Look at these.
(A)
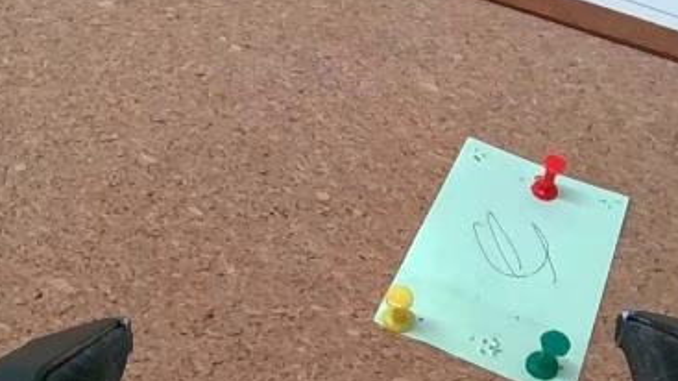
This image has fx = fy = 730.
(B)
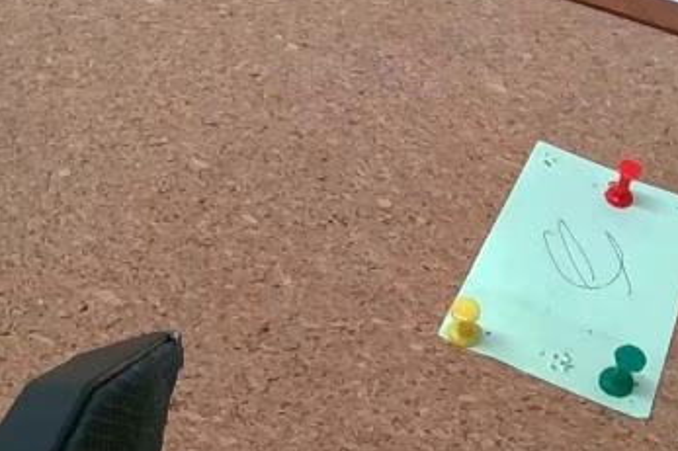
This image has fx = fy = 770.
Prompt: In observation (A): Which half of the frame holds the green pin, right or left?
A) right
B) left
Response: A

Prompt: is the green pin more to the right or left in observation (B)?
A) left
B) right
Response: B

